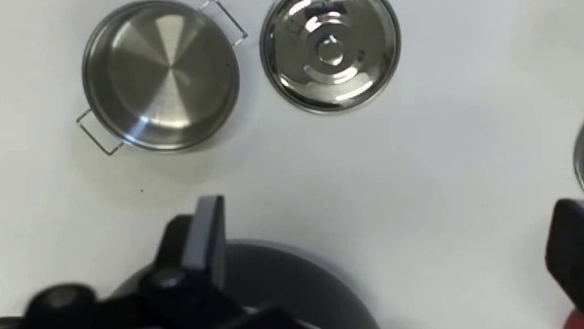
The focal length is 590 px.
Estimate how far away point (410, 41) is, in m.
0.405
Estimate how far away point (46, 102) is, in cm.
43.4
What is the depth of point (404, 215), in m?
0.444
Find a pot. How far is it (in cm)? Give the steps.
Pixel: (161, 75)
Endpoints: (82, 75), (239, 75)
Apparent size = 239 - 82 = 157 px
Physical size ≈ 10.8 cm
Distance from the camera = focal length * physical size / apparent size = 590 * 10.8 / 157 = 40.6 cm
